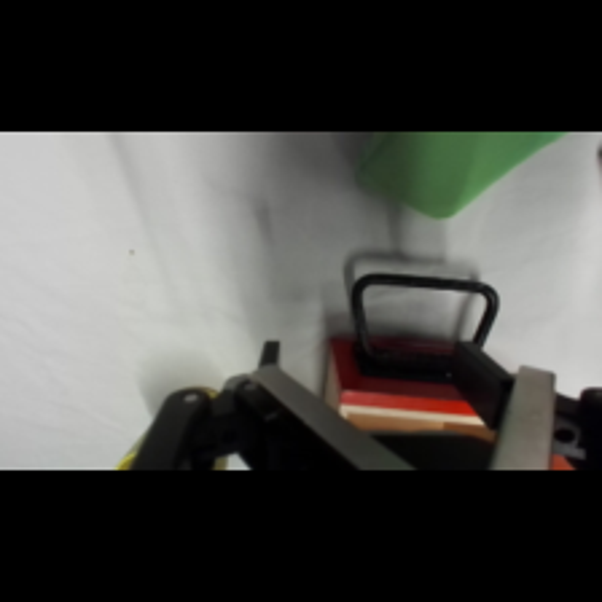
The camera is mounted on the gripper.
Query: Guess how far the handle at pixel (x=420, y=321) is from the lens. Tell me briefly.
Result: That's 0.269 metres.
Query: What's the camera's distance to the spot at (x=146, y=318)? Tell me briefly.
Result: Close to 0.271 metres.
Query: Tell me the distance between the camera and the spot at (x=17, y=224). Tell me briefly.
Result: It's about 0.244 metres away.
